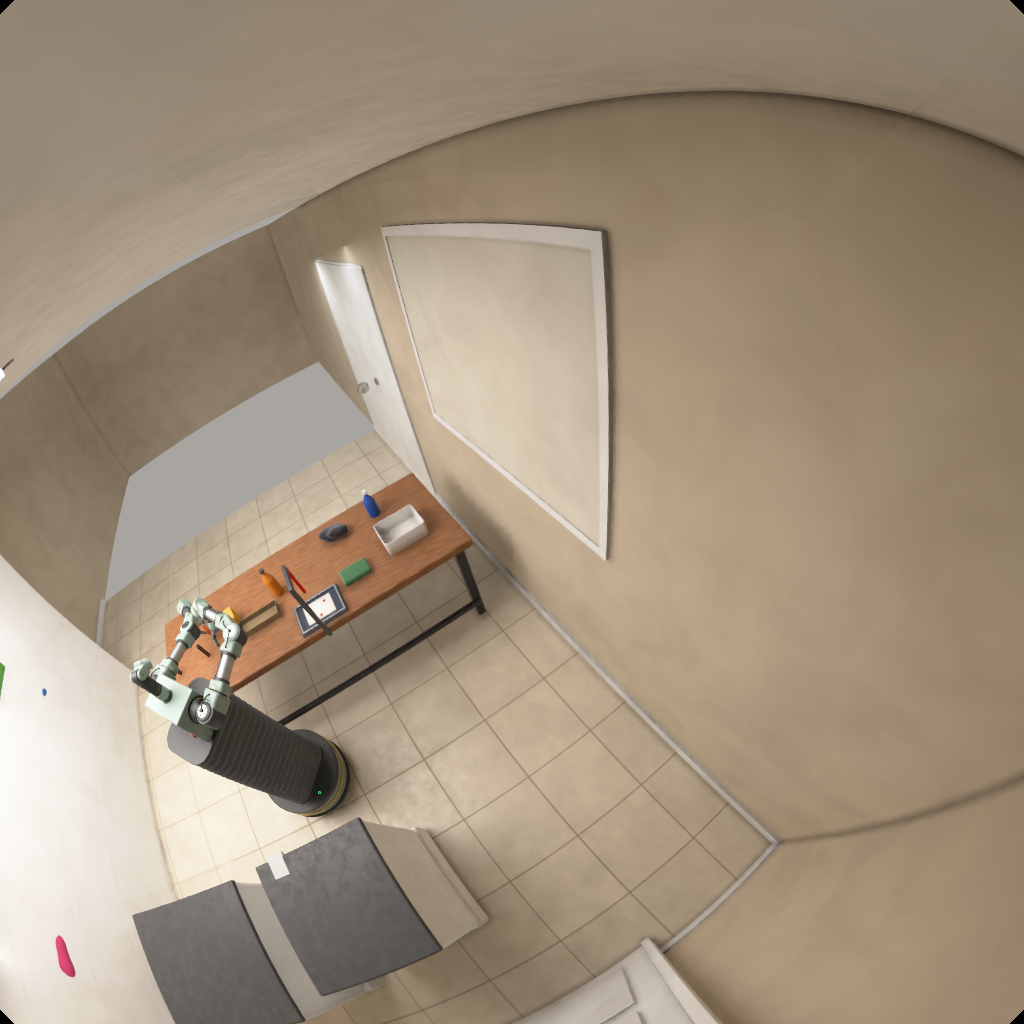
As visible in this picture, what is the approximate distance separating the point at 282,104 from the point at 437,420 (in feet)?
7.92

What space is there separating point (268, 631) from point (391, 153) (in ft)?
7.77

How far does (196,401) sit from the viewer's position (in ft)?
19.20

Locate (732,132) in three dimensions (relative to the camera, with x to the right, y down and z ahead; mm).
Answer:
(373, -641, 457)

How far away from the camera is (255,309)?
18.732 feet

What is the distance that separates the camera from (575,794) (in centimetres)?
200.9

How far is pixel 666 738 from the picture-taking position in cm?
210.2

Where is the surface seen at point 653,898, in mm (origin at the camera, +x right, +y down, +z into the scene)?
(732, 2001, 1505)

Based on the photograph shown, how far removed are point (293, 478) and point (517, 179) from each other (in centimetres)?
435.4

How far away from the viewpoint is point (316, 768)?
1.99 meters

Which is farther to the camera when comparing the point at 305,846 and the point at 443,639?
the point at 443,639

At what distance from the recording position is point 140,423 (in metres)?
5.33

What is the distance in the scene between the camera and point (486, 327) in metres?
1.50

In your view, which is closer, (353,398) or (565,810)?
(565,810)

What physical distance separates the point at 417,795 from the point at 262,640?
1.26m

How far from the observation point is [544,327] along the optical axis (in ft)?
4.01

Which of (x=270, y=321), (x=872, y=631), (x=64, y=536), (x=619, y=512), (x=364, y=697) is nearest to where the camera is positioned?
(x=872, y=631)

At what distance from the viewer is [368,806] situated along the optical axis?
205.6 centimetres

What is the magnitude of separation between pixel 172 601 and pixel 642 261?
15.763ft

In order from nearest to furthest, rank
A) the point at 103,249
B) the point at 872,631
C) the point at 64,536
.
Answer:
the point at 103,249 → the point at 872,631 → the point at 64,536

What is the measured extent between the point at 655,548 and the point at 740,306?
86.4cm

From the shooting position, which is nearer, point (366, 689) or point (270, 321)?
point (366, 689)

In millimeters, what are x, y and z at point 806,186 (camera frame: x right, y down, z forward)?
(464, -513, 426)
